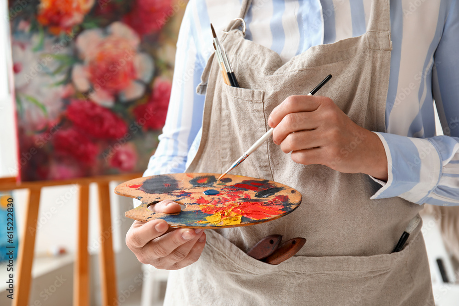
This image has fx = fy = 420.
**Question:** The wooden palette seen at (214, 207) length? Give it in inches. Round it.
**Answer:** It's 11in long.

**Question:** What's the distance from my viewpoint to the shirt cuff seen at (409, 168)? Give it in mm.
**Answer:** That's 624mm.

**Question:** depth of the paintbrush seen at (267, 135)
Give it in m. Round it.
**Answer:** Roughly 0.63m from the viewpoint.

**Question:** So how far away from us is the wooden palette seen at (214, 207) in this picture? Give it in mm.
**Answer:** Roughly 578mm from the viewpoint.

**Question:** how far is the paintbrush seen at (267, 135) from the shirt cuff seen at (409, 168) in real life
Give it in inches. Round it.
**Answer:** That's roughly 9in.

